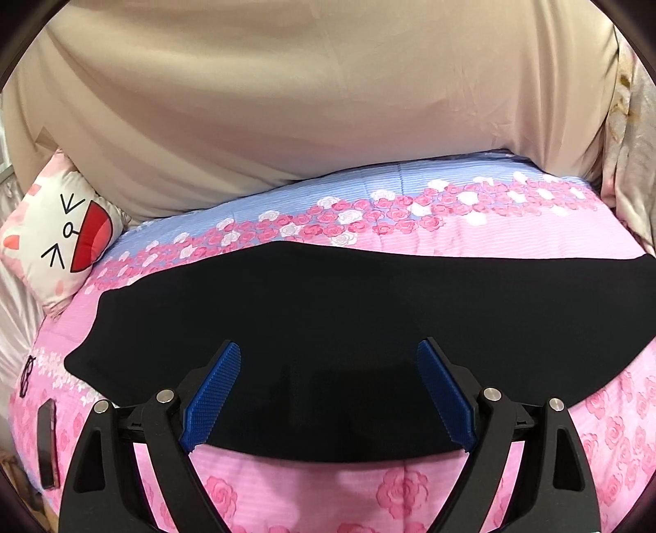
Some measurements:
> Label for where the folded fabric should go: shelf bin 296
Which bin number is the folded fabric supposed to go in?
The label says it should go in shelf bin 296.
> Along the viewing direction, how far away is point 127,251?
roughly 47 cm
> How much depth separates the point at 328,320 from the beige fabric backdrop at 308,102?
roughly 7 cm
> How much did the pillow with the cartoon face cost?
The photo can't tell me what the pillow cost.
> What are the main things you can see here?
Black cloth, floral sheet, cartoon-face pillow, beige fabric, dark slim slab, gripper jaws
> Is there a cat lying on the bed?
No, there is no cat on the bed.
